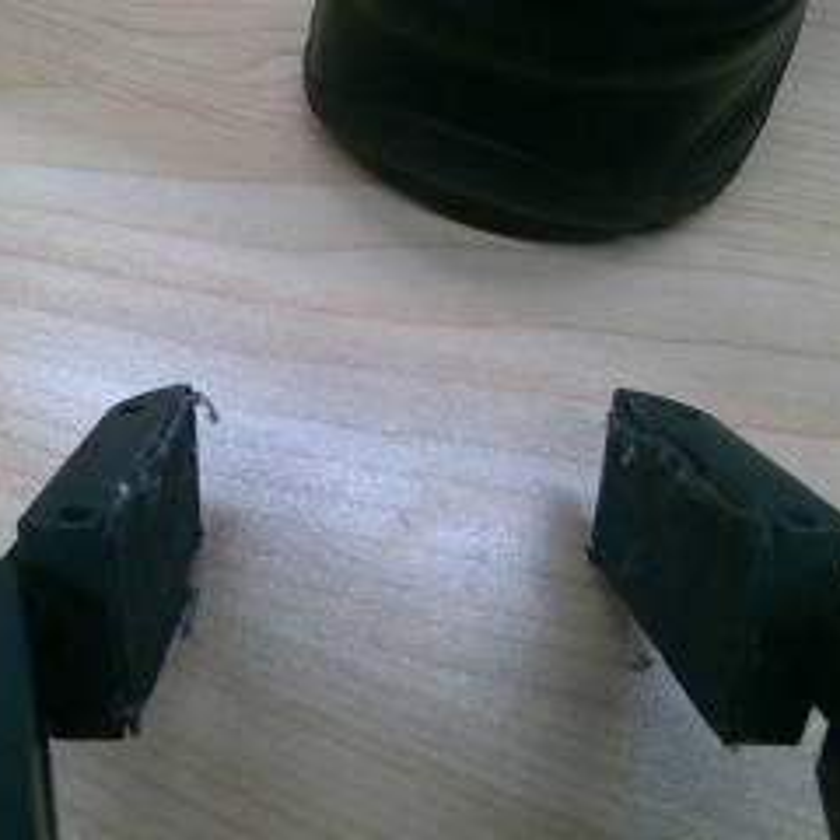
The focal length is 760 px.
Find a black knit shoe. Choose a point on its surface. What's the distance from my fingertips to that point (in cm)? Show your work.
Where the fingertips would meet: pixel (398, 463), depth ≈ 11.2 cm
Black knit shoe: pixel (565, 113), depth ≈ 11.6 cm
Ahead = object depth − fingertip depth = 11.6 − 11.2 = 0.4 cm
Right of the fingertips ≈ 2.6 cm
Down from the fingertips ≈ -5.3 cm
Total distance = √(ahead² + right² + down²) = √(0.4² + 2.6² + (-5.3)²) = 5.9 cm
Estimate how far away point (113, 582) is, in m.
0.065
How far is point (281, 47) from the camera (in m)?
0.161
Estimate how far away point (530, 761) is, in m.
0.094
